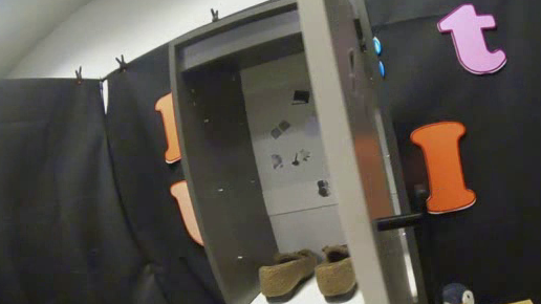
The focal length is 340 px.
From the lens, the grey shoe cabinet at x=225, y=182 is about 72 centimetres away.
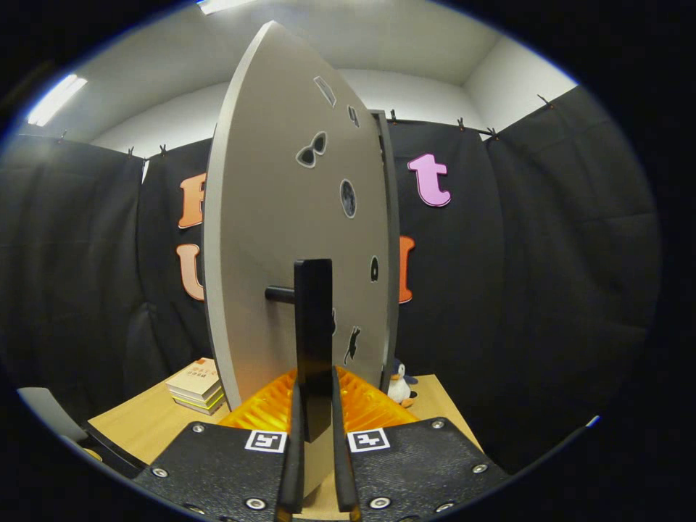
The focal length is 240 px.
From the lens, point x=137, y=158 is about 81 centimetres away.
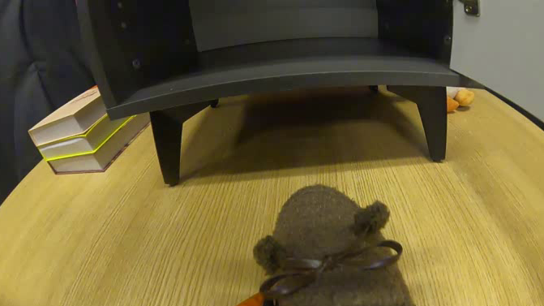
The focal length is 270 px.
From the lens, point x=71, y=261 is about 20 centimetres away.
